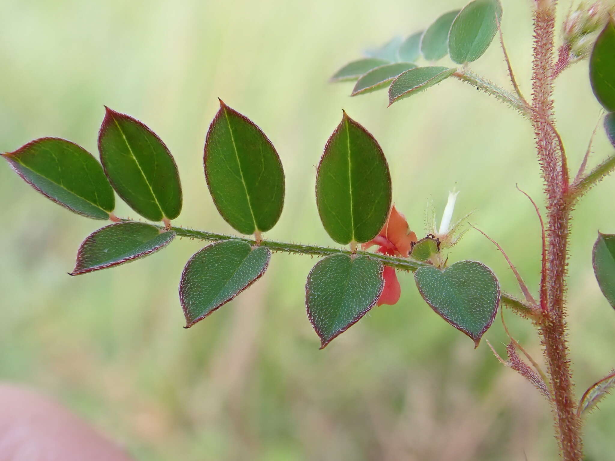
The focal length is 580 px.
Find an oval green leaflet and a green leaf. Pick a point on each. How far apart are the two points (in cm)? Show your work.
Oval green leaflet: at (243, 173), depth ≈ 5.1 cm
Green leaf: at (353, 184), depth ≈ 4.9 cm
Offset across the image ≈ 0.9 cm
Depth offset = 5.1 - 4.9 = 0.2 cm
Straight-line distance = √(offset across the image² + depth offset²) = √(0.9² + 0.2²) = 0.9 cm
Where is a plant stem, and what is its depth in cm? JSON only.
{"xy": [329, 250], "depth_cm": 5.0}
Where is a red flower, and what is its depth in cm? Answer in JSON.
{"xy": [392, 246], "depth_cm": 5.8}
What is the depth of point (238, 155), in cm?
5.0
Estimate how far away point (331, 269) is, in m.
0.050
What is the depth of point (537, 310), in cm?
5.1
